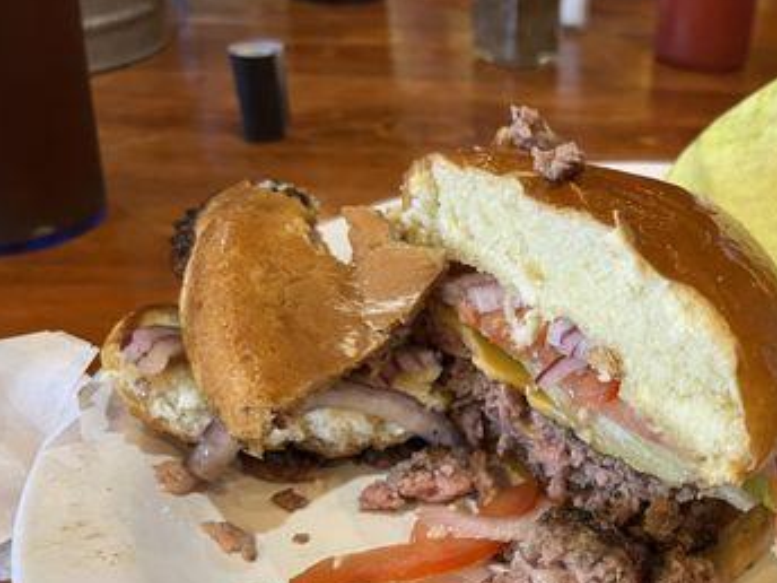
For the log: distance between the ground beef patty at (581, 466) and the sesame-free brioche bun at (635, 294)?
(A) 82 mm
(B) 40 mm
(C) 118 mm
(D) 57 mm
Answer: D
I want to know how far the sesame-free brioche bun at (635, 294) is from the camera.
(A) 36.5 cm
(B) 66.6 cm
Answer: A
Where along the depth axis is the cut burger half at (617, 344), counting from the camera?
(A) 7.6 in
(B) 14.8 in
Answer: B
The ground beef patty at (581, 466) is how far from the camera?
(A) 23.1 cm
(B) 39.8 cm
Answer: B
